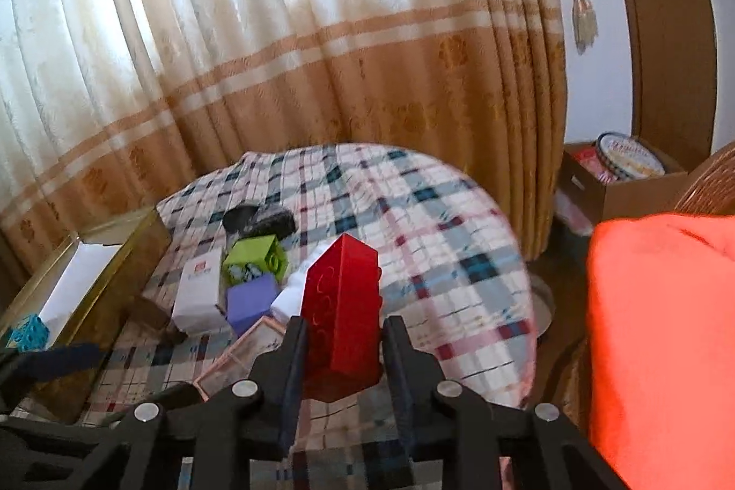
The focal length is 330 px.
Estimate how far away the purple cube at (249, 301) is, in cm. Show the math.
True size ≈ 4.4 cm
Edges: (226, 317), (277, 283)
Size in pixels = √((277 - 226)² + (317 - 283)²) = 61 px
Depth = focal length · true size / size in pixels = 330 · 4.4 / 61 = 23.8 cm
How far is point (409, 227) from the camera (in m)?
0.256
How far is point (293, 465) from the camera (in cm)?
12.8
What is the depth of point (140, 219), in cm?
38.5
